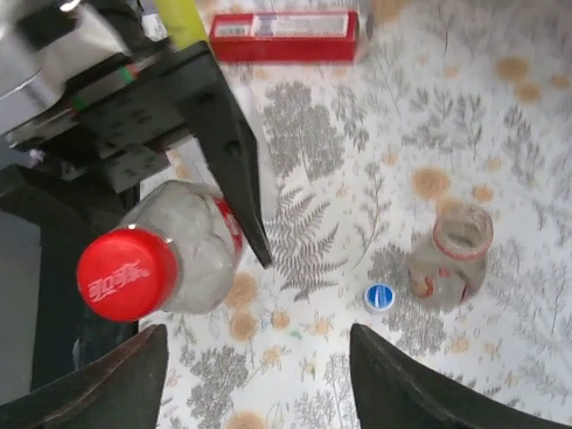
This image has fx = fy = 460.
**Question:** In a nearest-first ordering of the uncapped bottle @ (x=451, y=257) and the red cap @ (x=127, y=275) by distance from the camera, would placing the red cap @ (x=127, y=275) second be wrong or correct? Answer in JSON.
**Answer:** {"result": "wrong"}

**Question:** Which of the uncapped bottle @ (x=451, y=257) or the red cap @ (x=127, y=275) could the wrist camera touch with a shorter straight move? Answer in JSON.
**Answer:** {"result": "the red cap"}

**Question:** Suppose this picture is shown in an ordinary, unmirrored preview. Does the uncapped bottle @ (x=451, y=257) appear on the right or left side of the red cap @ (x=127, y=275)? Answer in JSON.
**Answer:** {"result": "right"}

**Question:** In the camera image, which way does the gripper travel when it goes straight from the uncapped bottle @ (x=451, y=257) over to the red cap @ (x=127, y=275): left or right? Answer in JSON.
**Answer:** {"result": "left"}

